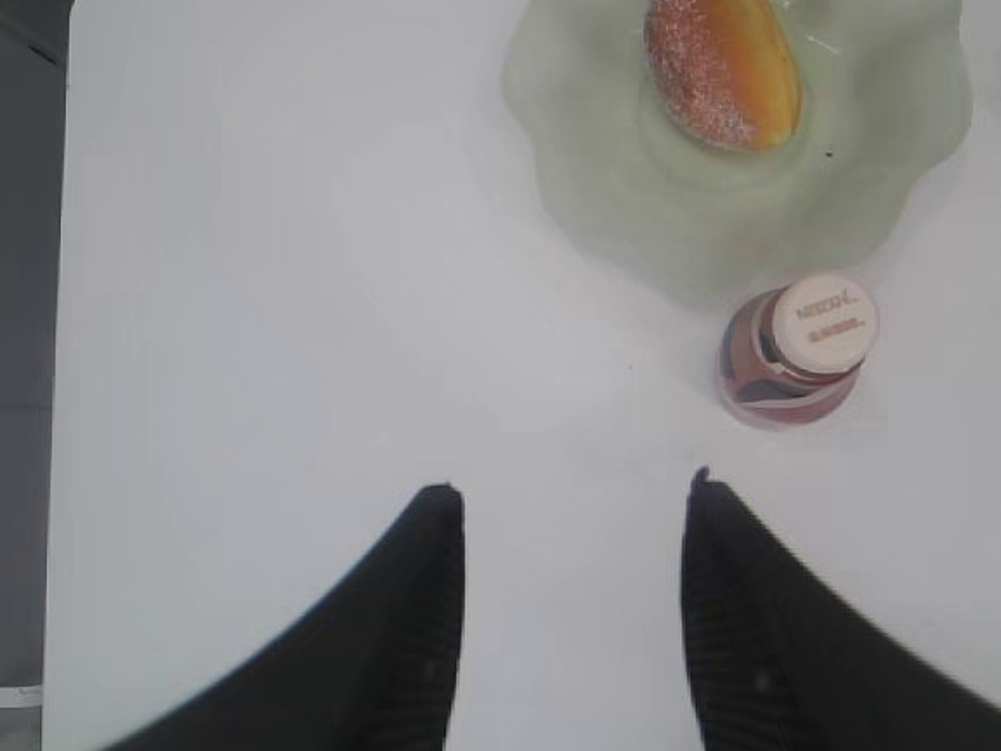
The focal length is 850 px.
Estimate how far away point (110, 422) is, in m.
0.477
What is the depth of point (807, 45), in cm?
45.2
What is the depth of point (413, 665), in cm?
8.7
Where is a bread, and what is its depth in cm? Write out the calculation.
Location: (715, 44)
Edge pixels: (652, 75), (778, 21)
Size in the image = sqrt((778 - 652)^2 + (75 - 21)^2) = 137 px
Physical size ≈ 6.4 cm
Distance = focal length * physical size / size in the image = 850 * 6.4 / 137 = 39.7 cm
